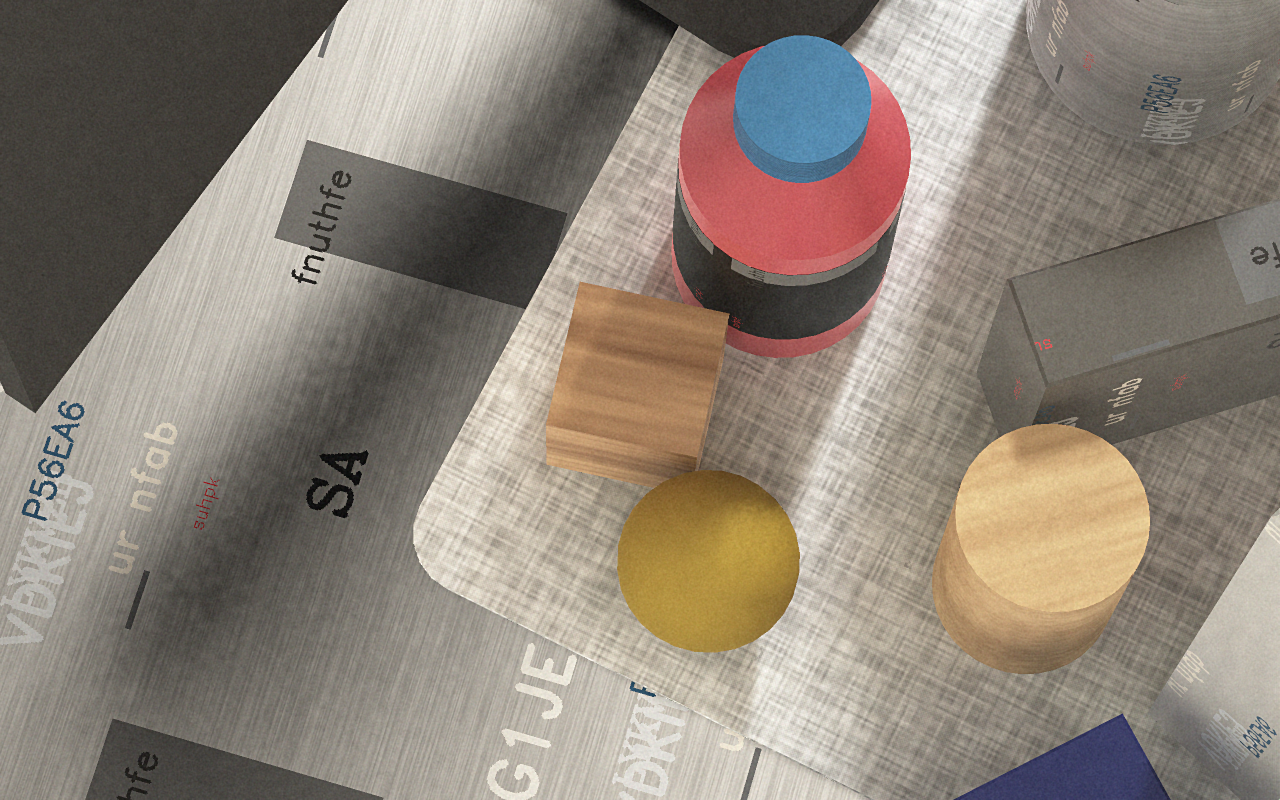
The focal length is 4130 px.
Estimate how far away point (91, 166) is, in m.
0.824
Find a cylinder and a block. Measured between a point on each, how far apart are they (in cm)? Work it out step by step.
Cylinder: pixel (1039, 548), depth ≈ 92.6 cm
Block: pixel (635, 386), depth ≈ 96.4 cm
Gap across the image ≈ 9.8 cm
Depth gap = 96.4 - 92.6 = 3.8 cm
Distance = sqrt(gap across the image^2 + depth gap^2) = sqrt(9.8^2 + 3.8^2) = 10.5 cm
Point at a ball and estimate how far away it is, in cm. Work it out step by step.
Location: (708, 561)
Edges: (617, 561), (799, 561)
Size in pixels = 799 - 617 = 182 px
True size ≈ 4.2 cm
Depth = focal length * true size / size in pixels = 4130 * 4.2 / 182 = 95.3 cm
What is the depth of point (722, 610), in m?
0.947
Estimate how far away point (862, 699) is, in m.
0.979
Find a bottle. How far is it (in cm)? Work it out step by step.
Location: (789, 195)
Edges: (676, 180), (900, 212)
Size in pixels = sqrt((900 - 676)^2 + (212 - 180)^2) = 226 px
True size ≈ 5.1 cm
Depth = focal length * true size / size in pixels = 4130 * 5.1 / 226 = 93.2 cm
